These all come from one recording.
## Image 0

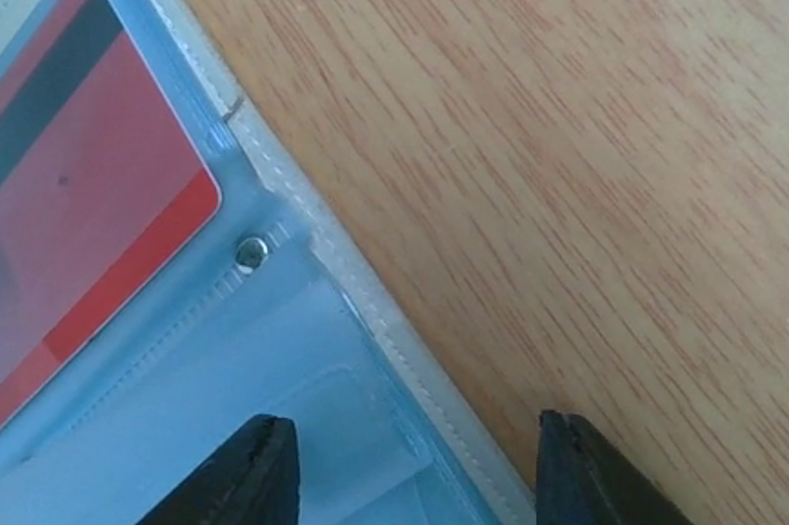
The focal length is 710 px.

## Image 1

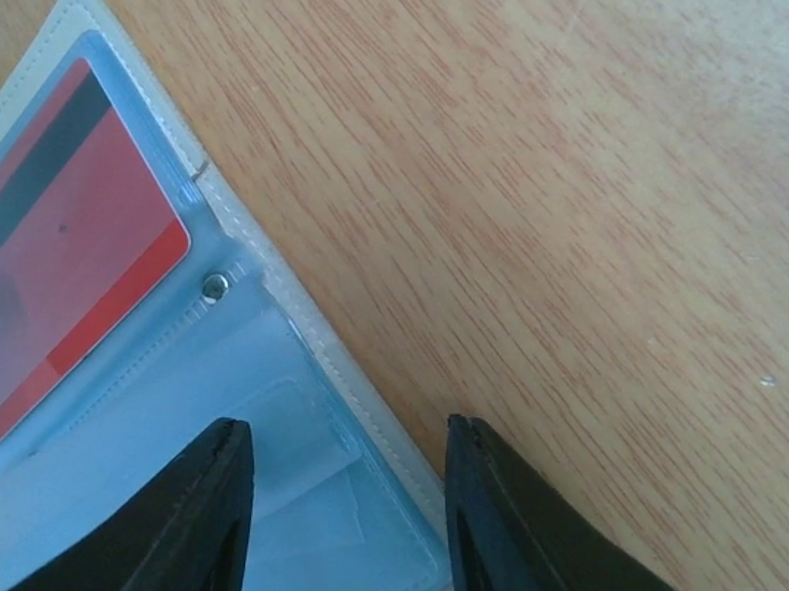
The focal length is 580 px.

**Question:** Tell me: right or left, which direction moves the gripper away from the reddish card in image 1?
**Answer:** Right

